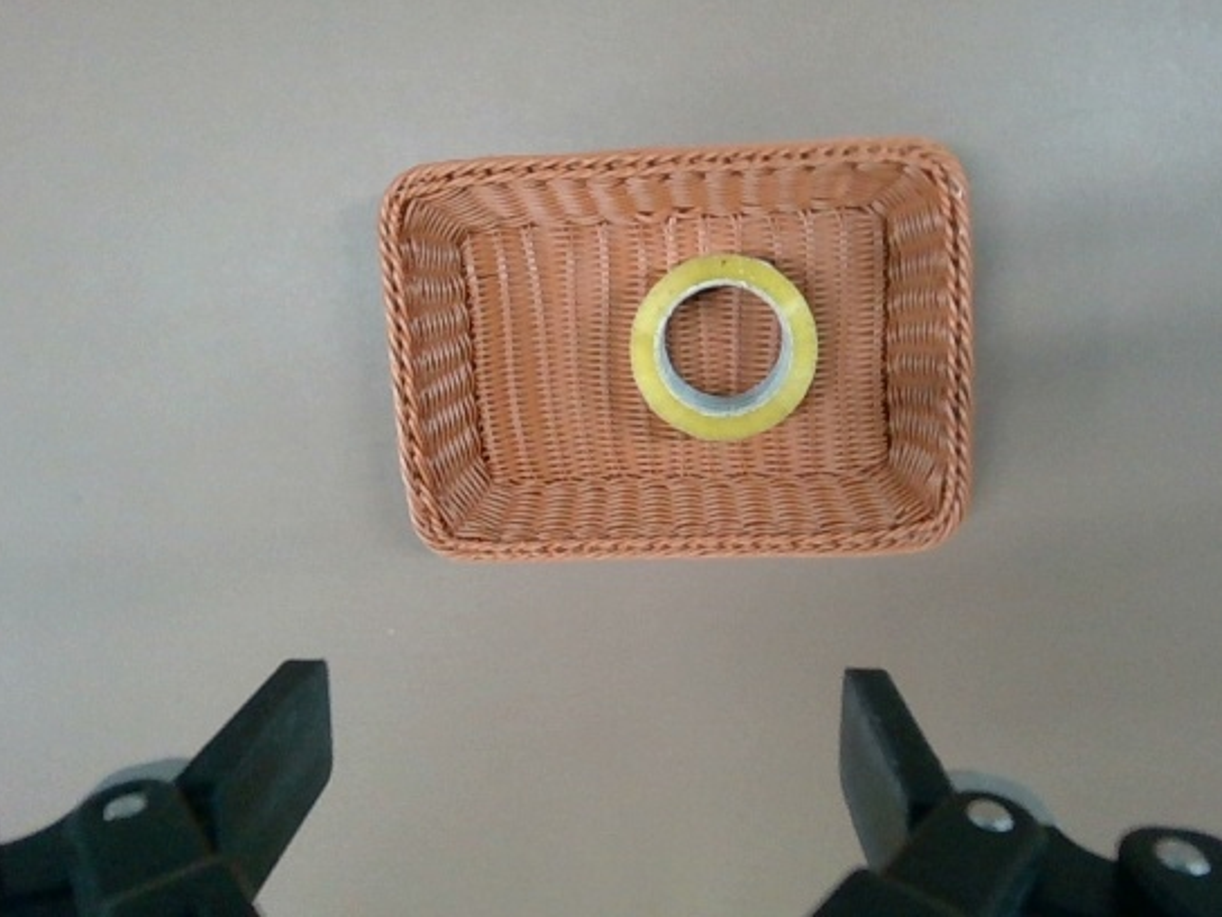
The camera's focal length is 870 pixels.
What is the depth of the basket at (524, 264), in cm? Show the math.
Physical span ≈ 34.6 cm
Edge pixels: (392, 357), (971, 344)
Apparent span = sqrt((971 - 392)^2 + (357 - 344)^2) = 579 px
Distance from the camera = focal length * physical span / apparent span = 870 * 34.6 / 579 = 52.0 cm
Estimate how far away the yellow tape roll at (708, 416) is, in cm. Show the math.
Physical span ≈ 11.3 cm
Edge pixels: (630, 347), (816, 347)
Apparent span = 816 - 630 = 186 px
Distance from the camera = focal length * physical span / apparent span = 870 * 11.3 / 186 = 52.9 cm
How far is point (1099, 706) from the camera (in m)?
0.60
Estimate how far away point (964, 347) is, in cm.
50.9
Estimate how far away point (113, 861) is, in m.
0.09
